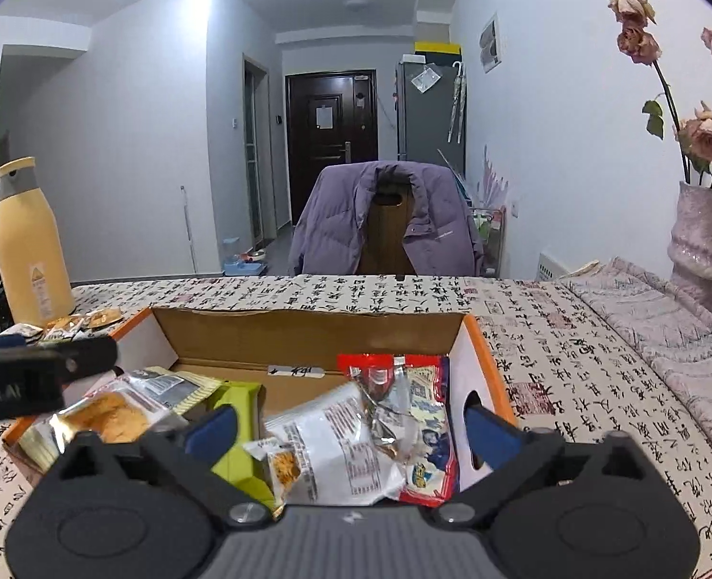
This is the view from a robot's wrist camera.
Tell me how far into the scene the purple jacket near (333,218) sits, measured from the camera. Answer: roughly 44.0 inches
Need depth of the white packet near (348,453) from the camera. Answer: roughly 6.9 inches
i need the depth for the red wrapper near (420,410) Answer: roughly 9.5 inches
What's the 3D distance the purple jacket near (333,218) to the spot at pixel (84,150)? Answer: roughly 113.8 inches
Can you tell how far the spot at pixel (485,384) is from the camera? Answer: roughly 8.8 inches
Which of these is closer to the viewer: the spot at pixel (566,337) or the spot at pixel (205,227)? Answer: the spot at pixel (566,337)
